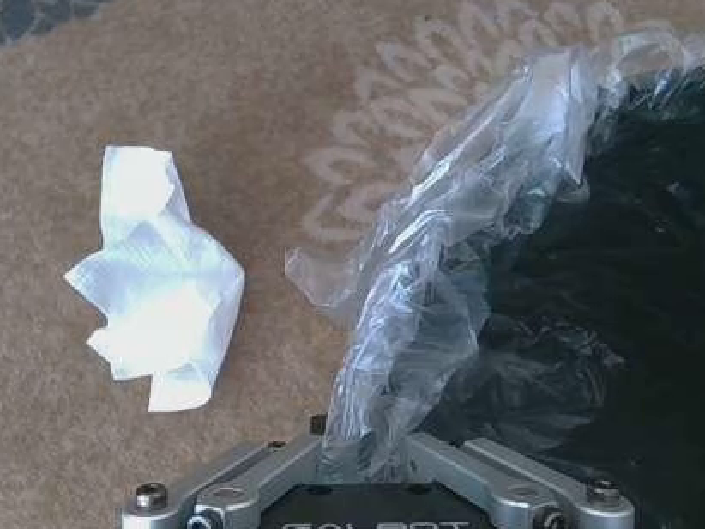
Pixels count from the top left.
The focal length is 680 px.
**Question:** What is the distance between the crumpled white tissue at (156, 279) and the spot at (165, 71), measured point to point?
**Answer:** ~0.226 m.

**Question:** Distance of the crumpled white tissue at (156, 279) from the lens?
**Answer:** ~0.440 m.

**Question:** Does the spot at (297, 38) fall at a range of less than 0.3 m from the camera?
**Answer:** No.

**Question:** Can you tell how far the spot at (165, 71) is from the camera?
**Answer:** ~0.577 m.

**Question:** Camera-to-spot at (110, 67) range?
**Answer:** ~0.573 m.

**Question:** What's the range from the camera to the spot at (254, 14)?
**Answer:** ~0.612 m.

